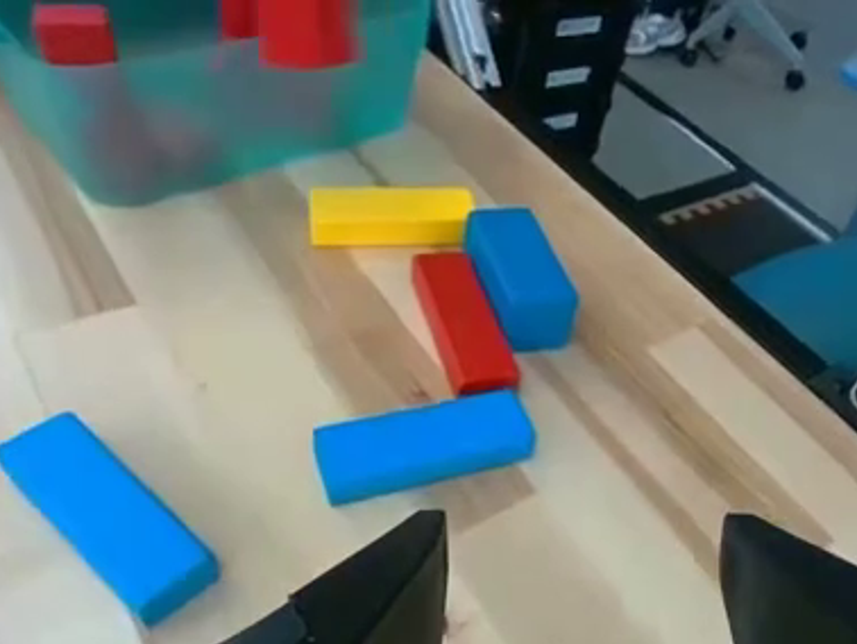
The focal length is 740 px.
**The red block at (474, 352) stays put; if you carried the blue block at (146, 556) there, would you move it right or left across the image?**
right

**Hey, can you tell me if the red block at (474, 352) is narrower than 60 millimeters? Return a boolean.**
true

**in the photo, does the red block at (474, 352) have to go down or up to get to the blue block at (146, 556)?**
down

